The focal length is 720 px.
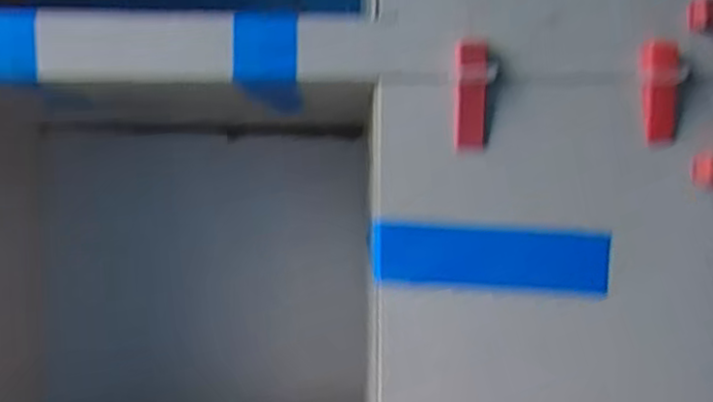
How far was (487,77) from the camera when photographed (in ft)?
1.594

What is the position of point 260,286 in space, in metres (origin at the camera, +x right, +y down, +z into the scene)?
(-0.113, 0.100, 0.845)

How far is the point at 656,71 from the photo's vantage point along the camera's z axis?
48.0cm

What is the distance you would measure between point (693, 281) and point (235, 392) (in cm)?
51.7

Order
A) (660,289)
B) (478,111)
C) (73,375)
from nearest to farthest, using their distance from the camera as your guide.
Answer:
(478,111)
(660,289)
(73,375)

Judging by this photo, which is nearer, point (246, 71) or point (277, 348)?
point (246, 71)

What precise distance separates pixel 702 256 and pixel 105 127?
63.5 centimetres

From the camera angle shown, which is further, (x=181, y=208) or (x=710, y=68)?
(x=181, y=208)

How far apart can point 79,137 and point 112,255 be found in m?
0.141

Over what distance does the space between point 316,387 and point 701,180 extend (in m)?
0.486

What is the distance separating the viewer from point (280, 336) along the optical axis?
0.834 metres

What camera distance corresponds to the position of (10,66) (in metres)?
0.489

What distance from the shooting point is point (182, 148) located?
33.50 inches

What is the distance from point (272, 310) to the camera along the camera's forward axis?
83.9 cm

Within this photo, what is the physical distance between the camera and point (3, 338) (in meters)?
0.689

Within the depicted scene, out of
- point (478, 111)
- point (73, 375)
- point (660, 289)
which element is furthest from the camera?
point (73, 375)

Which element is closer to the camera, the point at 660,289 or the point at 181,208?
the point at 660,289

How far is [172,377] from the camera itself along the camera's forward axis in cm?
82.6

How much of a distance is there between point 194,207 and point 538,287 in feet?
1.529

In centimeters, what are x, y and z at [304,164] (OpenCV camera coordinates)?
(-6.0, -4.2, 83.6)

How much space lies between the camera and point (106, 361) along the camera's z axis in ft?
2.678

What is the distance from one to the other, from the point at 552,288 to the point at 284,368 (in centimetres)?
39.9

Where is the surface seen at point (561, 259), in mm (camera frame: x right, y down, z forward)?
(143, 41, 502)
